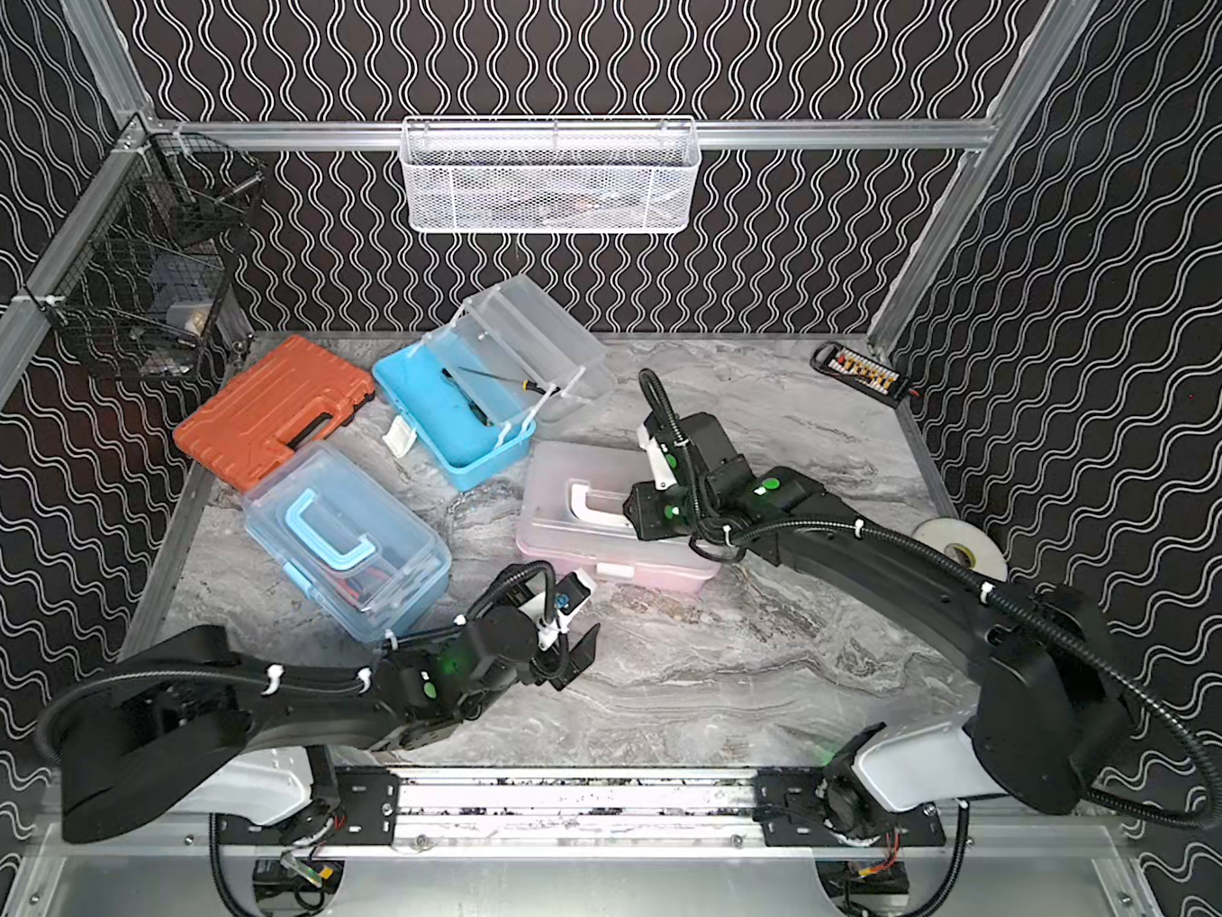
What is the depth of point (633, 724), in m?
0.820
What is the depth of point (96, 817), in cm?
41.4
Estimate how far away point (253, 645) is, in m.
0.877
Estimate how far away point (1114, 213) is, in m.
0.760
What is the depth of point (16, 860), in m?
0.728
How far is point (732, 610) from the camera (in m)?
0.913
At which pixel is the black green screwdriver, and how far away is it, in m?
(451, 377), 1.060 m
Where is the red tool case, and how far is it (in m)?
(310, 391), 1.078 m
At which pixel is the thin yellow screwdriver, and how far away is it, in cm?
(527, 385), 104.2 cm
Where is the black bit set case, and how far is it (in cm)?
(850, 367), 116.4 cm
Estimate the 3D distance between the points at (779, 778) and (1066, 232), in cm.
74.9
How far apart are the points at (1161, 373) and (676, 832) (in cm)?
70.6
